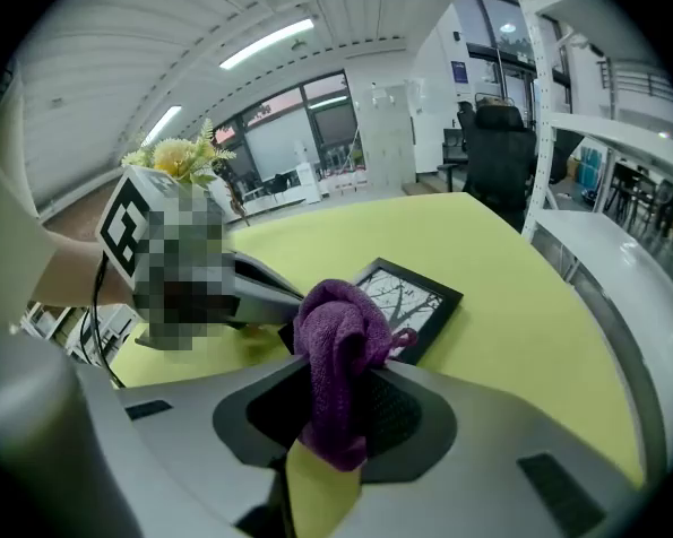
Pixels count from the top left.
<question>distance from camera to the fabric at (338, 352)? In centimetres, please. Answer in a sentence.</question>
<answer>Along the camera's viewing axis, the fabric at (338, 352) is 8 cm out.</answer>
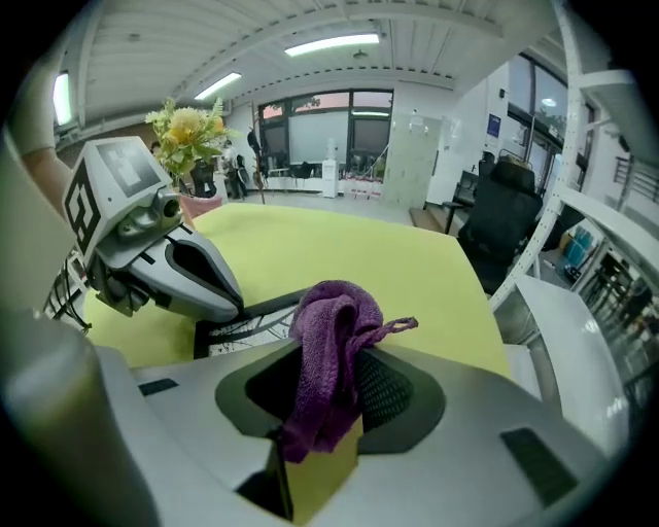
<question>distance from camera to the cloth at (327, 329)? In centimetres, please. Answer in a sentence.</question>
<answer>Along the camera's viewing axis, the cloth at (327, 329) is 8 cm out.</answer>
